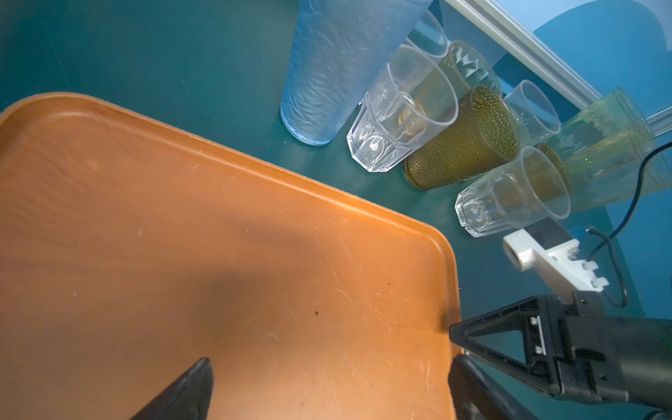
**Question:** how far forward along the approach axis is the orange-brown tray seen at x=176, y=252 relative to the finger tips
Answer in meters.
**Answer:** 0.083 m.

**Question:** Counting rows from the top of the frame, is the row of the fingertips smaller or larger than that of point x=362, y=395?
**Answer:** Smaller.

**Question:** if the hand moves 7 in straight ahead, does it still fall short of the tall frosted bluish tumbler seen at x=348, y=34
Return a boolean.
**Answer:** False

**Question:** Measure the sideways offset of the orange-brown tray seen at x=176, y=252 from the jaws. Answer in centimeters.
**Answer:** Left by 10.9 cm.

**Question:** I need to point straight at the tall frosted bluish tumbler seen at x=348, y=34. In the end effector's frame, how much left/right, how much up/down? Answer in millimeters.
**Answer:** Right by 13 mm and up by 124 mm.

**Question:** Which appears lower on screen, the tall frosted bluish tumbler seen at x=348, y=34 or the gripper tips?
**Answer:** The gripper tips.

